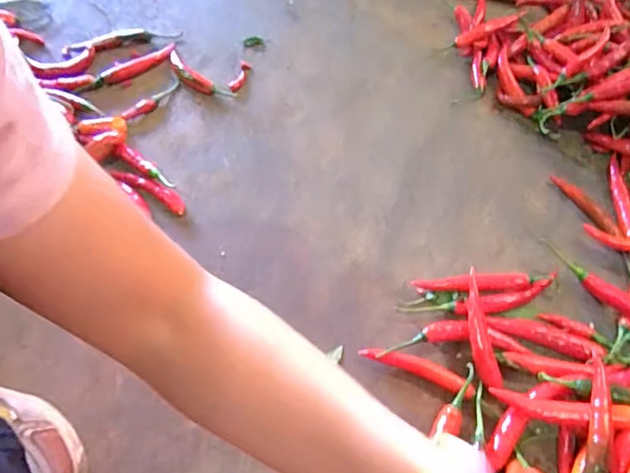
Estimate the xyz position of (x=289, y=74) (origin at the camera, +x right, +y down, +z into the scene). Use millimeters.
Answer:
(-33, -231, 713)

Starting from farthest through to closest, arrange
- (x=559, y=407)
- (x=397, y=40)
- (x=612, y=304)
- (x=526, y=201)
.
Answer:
(x=397, y=40) > (x=526, y=201) > (x=612, y=304) > (x=559, y=407)

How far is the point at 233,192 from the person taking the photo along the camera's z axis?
61.9 cm

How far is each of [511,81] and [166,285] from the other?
0.600 m

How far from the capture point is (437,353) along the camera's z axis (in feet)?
1.687

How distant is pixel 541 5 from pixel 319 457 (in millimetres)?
769

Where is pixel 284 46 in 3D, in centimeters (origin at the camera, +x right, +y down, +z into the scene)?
(-4.3, -28.6, 75.3)

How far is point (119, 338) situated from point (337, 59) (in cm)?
55.5

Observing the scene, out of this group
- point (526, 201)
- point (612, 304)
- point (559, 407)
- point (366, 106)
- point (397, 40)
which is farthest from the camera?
point (397, 40)

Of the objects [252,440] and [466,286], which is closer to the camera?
[252,440]

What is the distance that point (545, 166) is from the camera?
0.626m

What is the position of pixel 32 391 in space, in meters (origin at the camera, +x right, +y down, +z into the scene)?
(-0.256, 0.140, 0.507)

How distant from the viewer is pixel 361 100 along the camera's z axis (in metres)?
0.683

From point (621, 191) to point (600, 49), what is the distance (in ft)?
0.626

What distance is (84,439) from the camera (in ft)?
1.582

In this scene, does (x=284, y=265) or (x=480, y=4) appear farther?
(x=480, y=4)

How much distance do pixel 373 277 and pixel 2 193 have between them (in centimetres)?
39.5

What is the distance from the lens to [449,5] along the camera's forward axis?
0.794 metres

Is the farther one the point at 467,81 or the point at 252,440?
the point at 467,81

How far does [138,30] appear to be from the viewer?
753 millimetres

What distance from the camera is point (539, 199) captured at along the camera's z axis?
0.597 m

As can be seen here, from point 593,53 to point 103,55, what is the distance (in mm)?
675

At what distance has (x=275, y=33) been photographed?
0.763 metres
